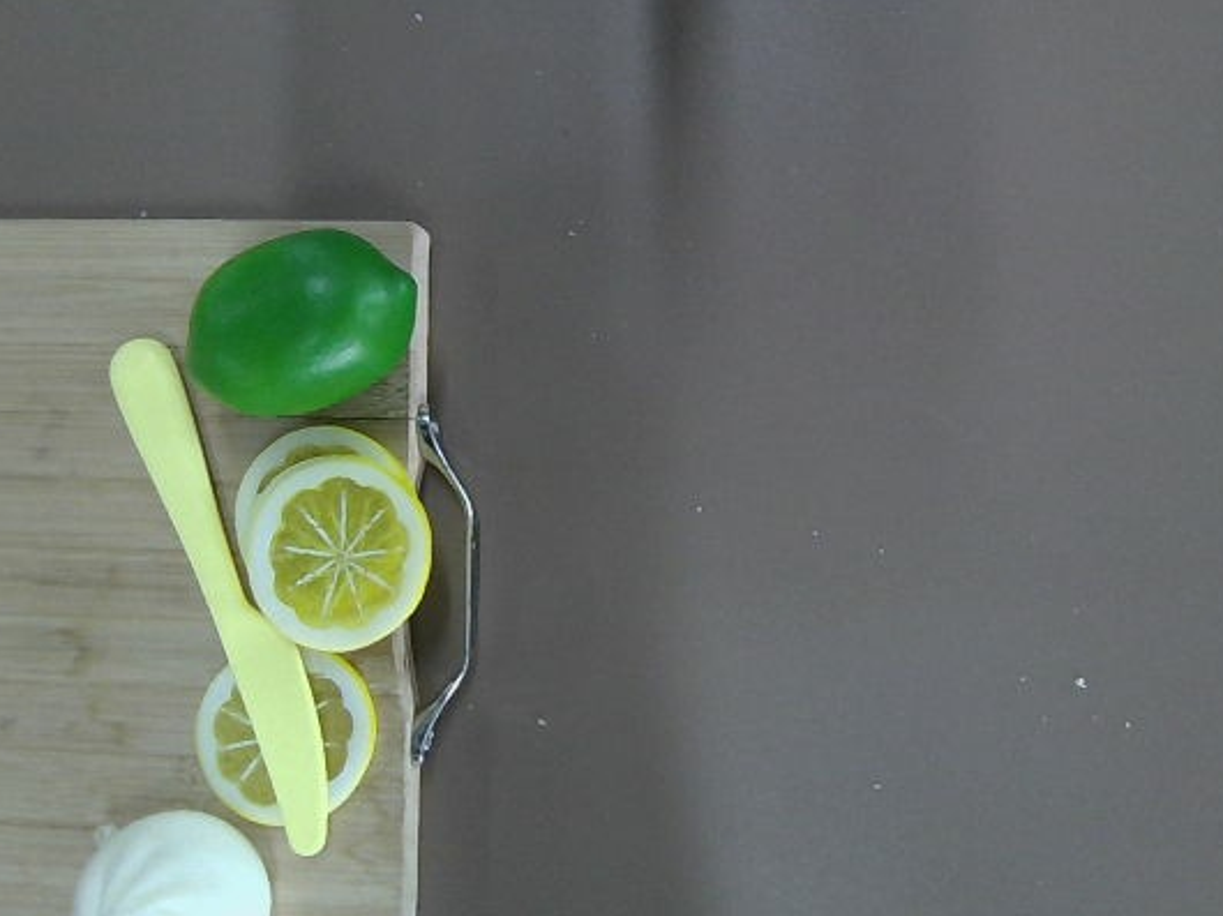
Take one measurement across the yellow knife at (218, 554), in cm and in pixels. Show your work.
Physical size ≈ 16.9 cm
Opposite edges: (134, 339), (327, 831)
Apparent size = √((327 − 134)² + (831 − 339)²) = 529 px
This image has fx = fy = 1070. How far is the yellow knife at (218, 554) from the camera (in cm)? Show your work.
Depth = focal length × physical size / apparent size = 1070 × 16.9 / 529 = 34.2 cm
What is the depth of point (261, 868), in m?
0.340
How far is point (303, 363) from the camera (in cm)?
30.6
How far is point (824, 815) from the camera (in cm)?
35.0
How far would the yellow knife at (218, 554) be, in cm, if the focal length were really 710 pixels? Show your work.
Depth = focal length × physical size / apparent size = 710 × 16.9 / 529 = 22.7 cm
